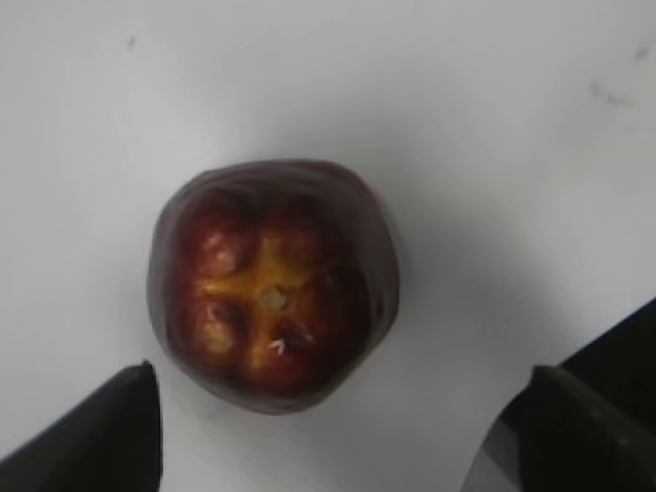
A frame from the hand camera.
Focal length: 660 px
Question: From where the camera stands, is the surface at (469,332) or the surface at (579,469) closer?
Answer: surface at (579,469)

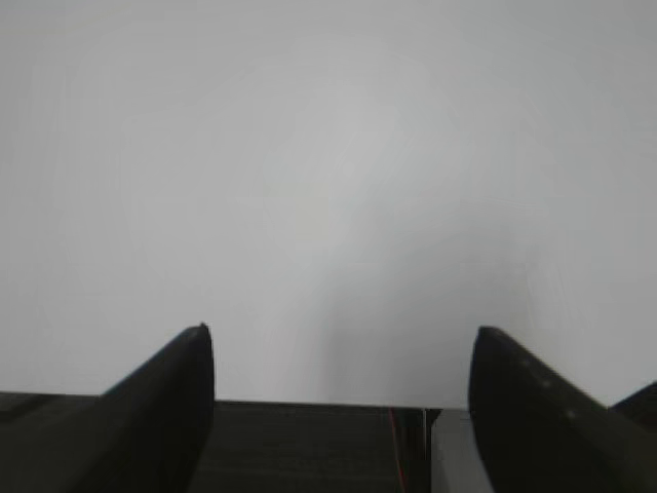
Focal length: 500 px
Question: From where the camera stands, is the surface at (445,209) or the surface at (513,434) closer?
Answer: surface at (513,434)

